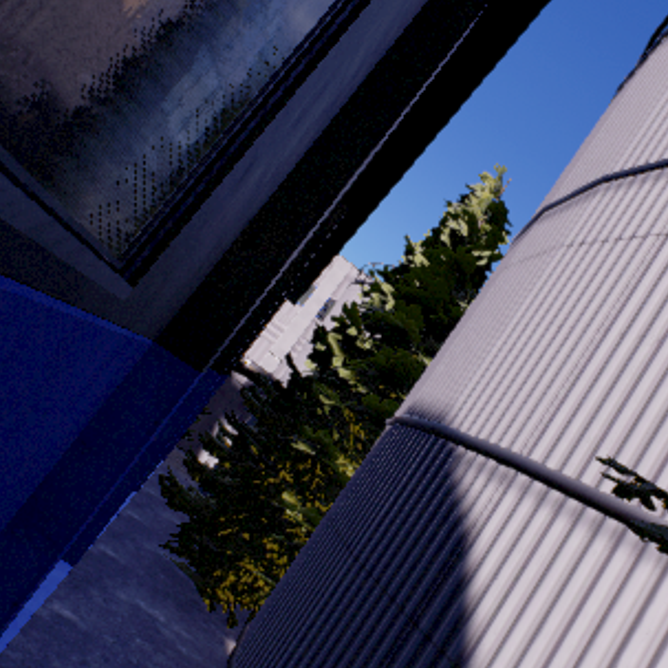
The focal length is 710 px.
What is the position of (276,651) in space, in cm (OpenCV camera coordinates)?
(-47, 288, 654)

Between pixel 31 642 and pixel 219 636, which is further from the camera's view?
pixel 219 636

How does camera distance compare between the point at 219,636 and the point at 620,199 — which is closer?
the point at 620,199

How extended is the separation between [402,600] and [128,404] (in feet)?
10.1

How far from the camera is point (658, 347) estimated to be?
469 cm

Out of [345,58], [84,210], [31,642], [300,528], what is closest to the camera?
[84,210]

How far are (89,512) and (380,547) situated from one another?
2.63 metres

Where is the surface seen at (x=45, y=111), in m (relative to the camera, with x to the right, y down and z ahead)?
(-0.82, -0.65, 2.24)

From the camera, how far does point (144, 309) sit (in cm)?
519

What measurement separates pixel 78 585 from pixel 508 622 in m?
13.2

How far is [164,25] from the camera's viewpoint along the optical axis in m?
2.53

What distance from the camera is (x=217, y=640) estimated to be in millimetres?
17278

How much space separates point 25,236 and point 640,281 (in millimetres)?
4414

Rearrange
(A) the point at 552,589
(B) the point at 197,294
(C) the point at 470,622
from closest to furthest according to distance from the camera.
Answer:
(A) the point at 552,589, (C) the point at 470,622, (B) the point at 197,294

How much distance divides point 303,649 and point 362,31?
4.96m

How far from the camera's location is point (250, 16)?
3237 millimetres

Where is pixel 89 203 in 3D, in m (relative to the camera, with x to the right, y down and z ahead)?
(-0.98, -0.54, 3.13)

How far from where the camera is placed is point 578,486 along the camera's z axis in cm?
447

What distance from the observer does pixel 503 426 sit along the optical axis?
5579 mm

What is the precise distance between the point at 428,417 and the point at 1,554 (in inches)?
155

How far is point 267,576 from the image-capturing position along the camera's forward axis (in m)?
18.2

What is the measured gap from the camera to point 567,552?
4.27 meters
